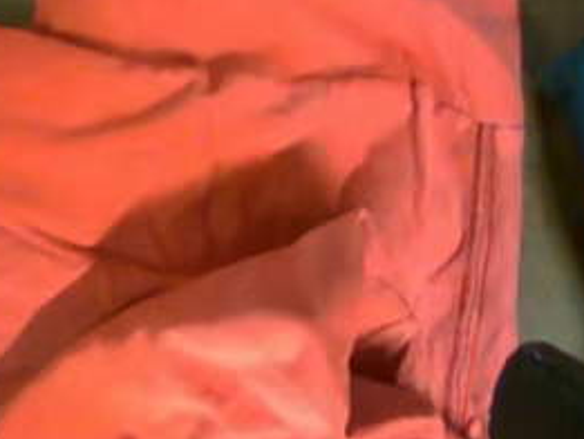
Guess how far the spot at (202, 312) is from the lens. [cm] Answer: 25.6
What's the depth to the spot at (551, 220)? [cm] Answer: 29.6
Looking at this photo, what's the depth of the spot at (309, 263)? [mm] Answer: 260
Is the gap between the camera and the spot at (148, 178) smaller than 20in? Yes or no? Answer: yes
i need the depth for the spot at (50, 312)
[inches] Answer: 12.3
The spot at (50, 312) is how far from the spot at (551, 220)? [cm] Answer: 21.0
